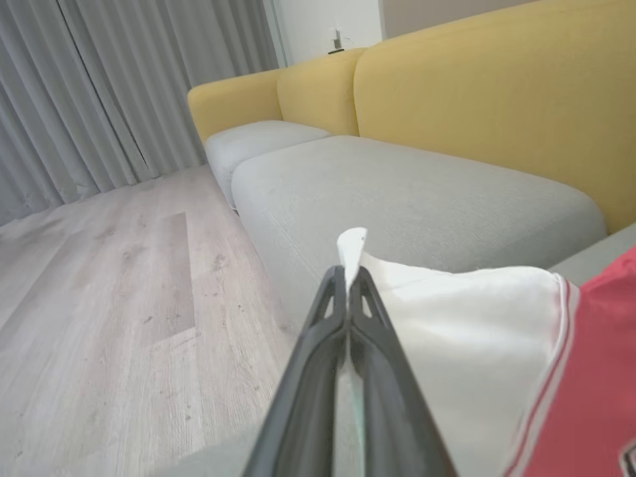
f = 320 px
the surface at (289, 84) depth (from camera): 2.135 m
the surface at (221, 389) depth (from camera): 0.778 m
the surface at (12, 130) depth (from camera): 2.689 m
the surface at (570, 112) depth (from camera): 0.594 m
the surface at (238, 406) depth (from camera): 0.726 m
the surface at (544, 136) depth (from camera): 0.656 m
